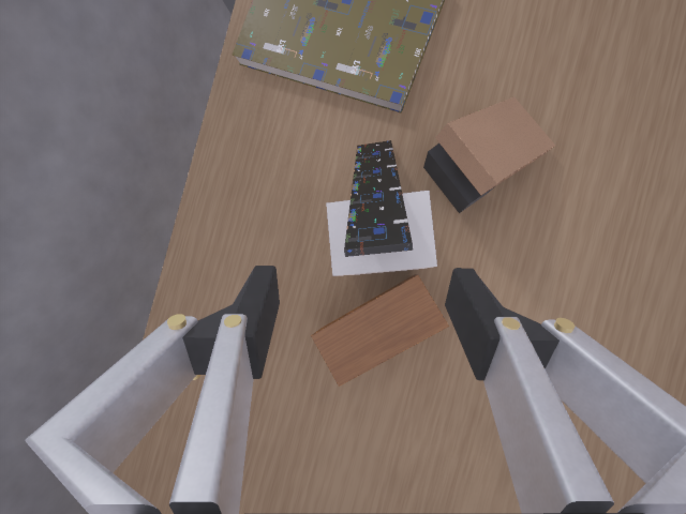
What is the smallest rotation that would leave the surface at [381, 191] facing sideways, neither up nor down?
37°
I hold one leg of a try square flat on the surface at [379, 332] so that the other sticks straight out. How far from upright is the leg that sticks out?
0°
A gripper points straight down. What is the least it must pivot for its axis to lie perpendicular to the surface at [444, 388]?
0°
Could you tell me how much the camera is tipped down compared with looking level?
81°
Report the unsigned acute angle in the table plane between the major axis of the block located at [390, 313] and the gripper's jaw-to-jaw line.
31°
